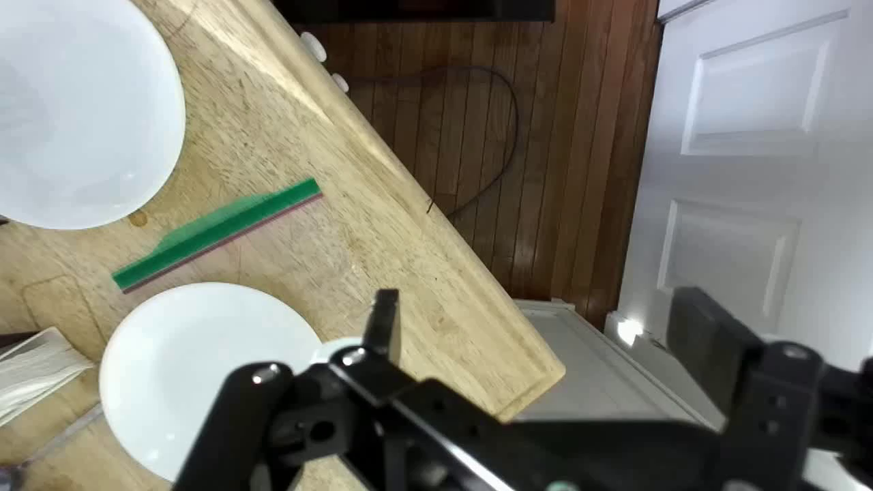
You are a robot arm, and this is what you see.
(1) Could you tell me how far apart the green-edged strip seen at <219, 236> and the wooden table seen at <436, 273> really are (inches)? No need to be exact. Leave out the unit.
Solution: 7
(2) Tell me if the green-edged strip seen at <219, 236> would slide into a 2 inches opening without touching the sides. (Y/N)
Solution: Y
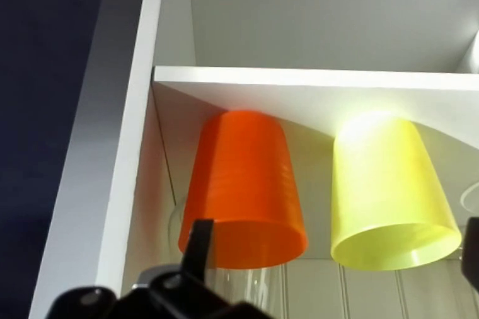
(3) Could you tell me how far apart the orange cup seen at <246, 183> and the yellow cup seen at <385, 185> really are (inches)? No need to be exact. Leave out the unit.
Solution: 3
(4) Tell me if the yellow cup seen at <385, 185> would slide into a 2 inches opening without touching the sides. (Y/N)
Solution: N
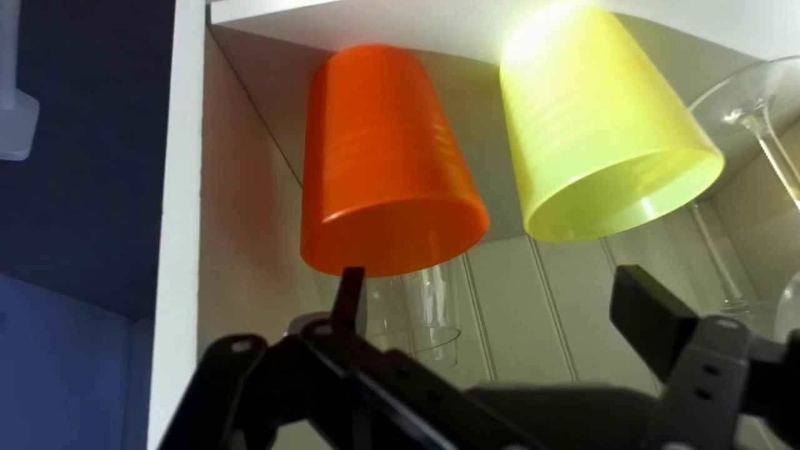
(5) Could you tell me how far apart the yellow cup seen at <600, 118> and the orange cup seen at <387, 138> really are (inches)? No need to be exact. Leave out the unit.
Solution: 3
